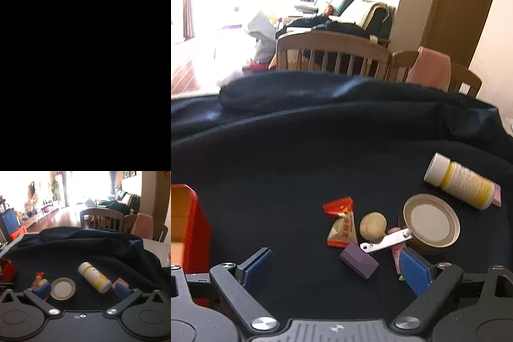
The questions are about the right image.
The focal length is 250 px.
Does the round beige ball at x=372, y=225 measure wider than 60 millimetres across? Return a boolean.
false

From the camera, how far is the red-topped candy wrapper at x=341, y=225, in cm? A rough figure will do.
about 26 centimetres

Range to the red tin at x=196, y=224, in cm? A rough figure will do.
about 19 centimetres

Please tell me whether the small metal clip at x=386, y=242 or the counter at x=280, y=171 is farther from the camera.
the counter

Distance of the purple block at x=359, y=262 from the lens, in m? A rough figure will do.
about 0.24 metres

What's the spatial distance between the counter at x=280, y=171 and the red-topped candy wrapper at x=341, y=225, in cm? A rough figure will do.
about 11 centimetres

